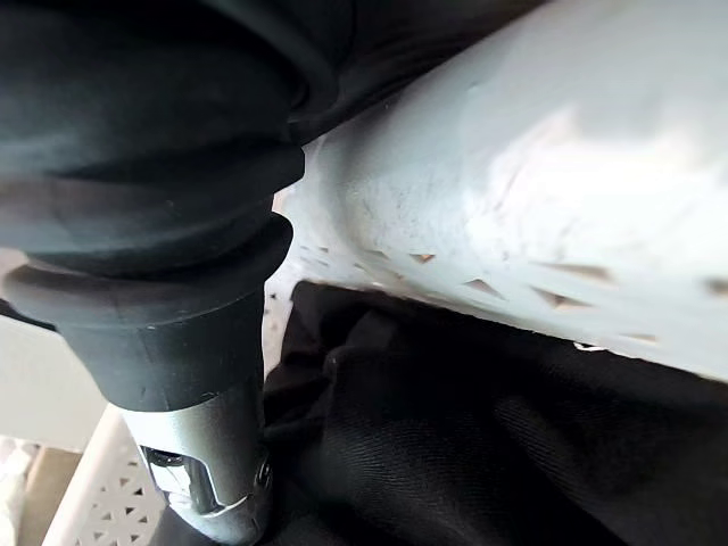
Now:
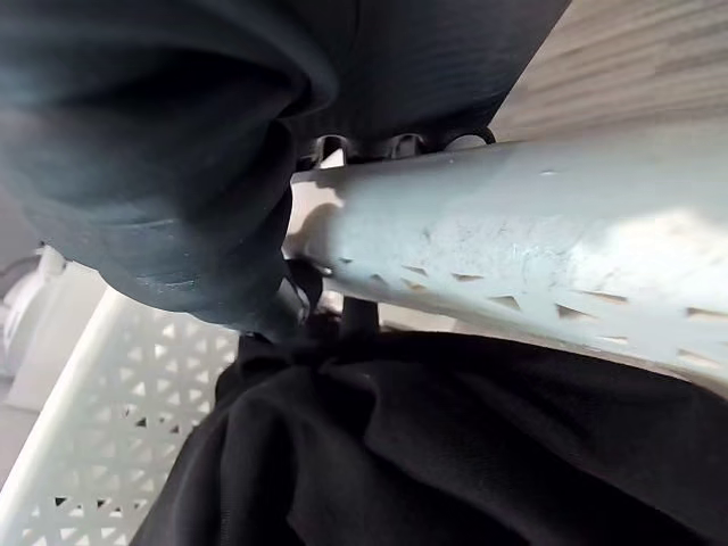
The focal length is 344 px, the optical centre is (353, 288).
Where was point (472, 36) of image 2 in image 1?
out of view
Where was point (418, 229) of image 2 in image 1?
moved
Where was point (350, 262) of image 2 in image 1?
moved
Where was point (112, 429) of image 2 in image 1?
out of view
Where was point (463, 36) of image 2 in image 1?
out of view
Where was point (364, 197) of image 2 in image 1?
moved
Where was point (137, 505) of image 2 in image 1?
out of view
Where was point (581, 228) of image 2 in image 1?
moved
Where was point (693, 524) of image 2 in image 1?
on the gripper
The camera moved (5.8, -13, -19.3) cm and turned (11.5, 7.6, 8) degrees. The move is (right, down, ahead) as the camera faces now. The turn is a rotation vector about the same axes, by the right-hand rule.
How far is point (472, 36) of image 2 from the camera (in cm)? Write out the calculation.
Match in image 1: out of view, so can't triangulate
Depth ≈ 5.0 cm
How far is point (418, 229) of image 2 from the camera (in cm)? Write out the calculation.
Match in image 1: it moved, so can't triangulate
Depth ≈ 7.9 cm
